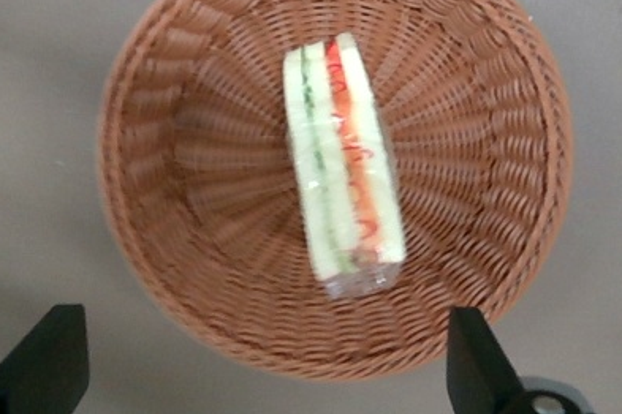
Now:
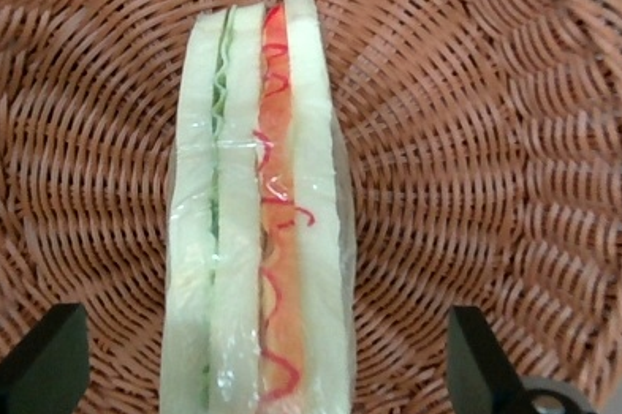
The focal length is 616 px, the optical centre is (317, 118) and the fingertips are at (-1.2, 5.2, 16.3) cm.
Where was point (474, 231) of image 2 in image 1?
[464, 161]
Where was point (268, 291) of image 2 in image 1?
[354, 192]
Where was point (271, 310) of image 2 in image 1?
[357, 200]
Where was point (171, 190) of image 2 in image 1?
[292, 150]
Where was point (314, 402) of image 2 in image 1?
[385, 238]
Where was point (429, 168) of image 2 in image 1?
[432, 125]
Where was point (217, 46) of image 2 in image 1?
[301, 69]
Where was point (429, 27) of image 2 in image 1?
[421, 41]
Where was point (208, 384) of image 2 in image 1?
[332, 237]
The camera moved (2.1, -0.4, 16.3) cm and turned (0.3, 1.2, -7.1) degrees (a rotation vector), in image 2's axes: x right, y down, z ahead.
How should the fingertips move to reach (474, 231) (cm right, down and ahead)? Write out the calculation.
In image 1: (464, 161)
Lens distortion: small
Without the rotation = (464, 161) rotated by (-0.3, -1.2, 7.1) degrees = (444, 181)
Disparity in y = 181 - 231 = -50 px
Pixels from centre = 181 - 118 = 63 px
Depth = (focal length * move down - pixels from centre * move ahead) / disparity = (616 * (-0.4) - 63 * 16.3) / (-50) = (-246.4 - 1026.9) / (-50) = -1273.3 / (-50) = 25.5 cm
Right of the camera = (x - centre x) * depth / focal length = (474 - 317) * 25.5 / 616 = 6.5 cm
Down from the camera = (y - centre y) * depth / focal length = (231 - 118) * 25.5 / 616 = 4.7 cm
Offset = (right, down, depth) - fingertips = (6.5, 4.7, 25.5) - (-1.2, 5.2, 16.3) = (7.7, -0.5, 9.2) cm
Between the fingers? no
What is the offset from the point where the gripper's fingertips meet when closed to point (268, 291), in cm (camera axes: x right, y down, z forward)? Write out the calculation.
In image 1: (354, 192)
Lens distortion: small
Without the rotation = (354, 192) rotated by (-0.3, -1.2, 7.1) degrees = (331, 198)
Disparity in y = 198 - 291 = -93 px
Pixels from centre = 198 - 118 = 80 px
Depth = (focal length * move down - pixels from centre * move ahead) / disparity = (616 * (-0.4) - 80 * 16.3) / (-93) = (-246.4 - 1304) / (-93) = -1550.4 / (-93) = 16.7 cm
Right of the camera = (x - centre x) * depth / focal length = (268 - 317) * 16.7 / 616 = -1.3 cm
Down from the camera = (y - centre y) * depth / focal length = (291 - 118) * 16.7 / 616 = 4.7 cm
Offset = (right, down, depth) - fingertips = (-1.3, 4.7, 16.7) - (-1.2, 5.2, 16.3) = (-0.1, -0.5, 0.4) cm
Between the fingers? yes
